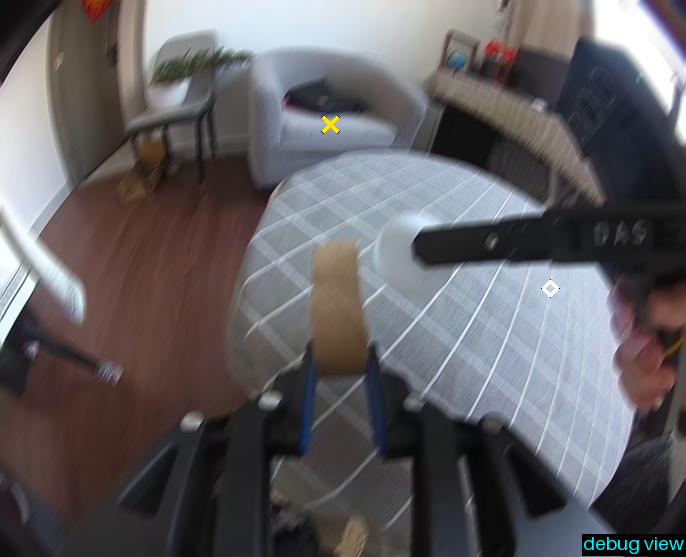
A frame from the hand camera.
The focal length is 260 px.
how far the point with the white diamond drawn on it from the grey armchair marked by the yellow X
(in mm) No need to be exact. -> 955
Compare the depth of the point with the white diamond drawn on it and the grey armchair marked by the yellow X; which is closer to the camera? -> point with the white diamond drawn on it
